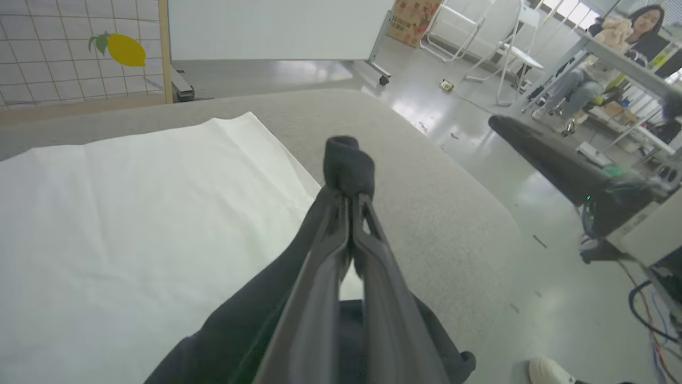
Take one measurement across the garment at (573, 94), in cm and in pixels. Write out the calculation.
Actual span ~ 33.2 cm
Edges: (561, 78), (583, 107)
Span in the image = sqrt((583 - 561)**2 + (107 - 78)**2) = 36 px
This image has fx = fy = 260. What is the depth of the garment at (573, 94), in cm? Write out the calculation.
Distance from the camera = focal length * actual span / span in the image = 260 * 33.2 / 36 = 239.8 cm
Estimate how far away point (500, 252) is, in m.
0.38
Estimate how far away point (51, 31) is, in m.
0.51
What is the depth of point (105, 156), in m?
0.25
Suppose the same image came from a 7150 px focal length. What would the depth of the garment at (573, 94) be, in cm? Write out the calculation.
Distance from the camera = focal length * actual span / span in the image = 7150 * 33.2 / 36 = 6593.9 cm
